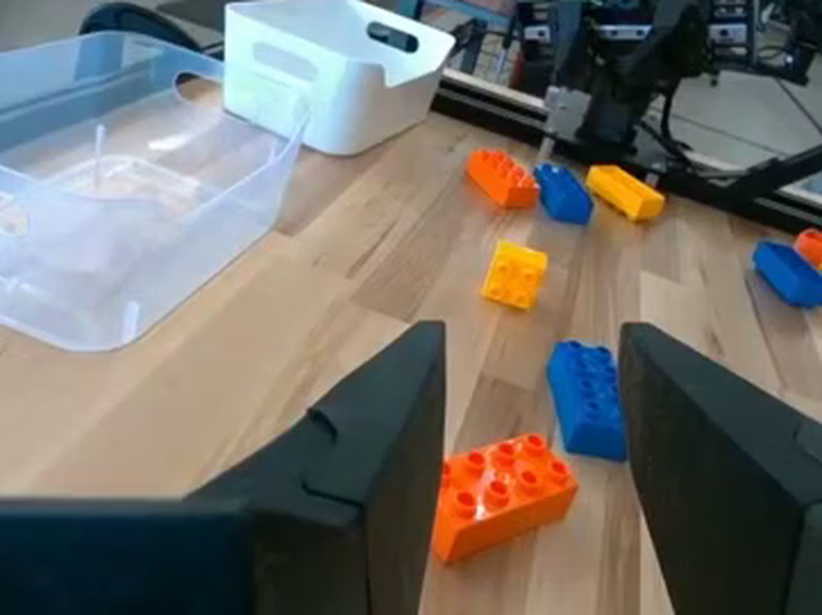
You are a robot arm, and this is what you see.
1. Which side of the frame, right or left, is free of the blue block at (586, 398)?
Left.
2. To group a napkin with the blue block at (586, 398), which side of the photo, left or right, should it be placed on?
Right.
